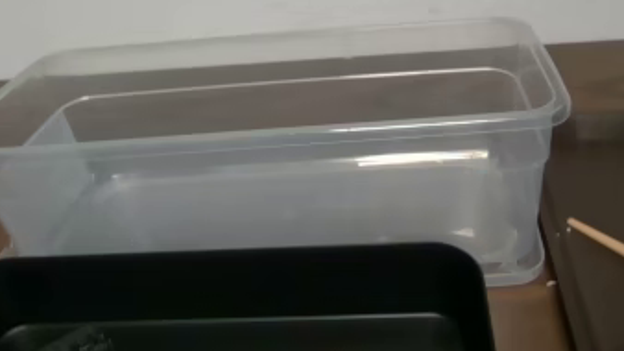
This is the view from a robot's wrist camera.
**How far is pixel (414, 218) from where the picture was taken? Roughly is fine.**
Roughly 31 cm from the viewpoint.

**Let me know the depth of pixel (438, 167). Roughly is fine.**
It's roughly 29 cm from the lens.

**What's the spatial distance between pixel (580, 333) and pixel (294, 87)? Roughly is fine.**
roughly 24 cm

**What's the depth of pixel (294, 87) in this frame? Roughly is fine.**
Somewhere near 42 cm.

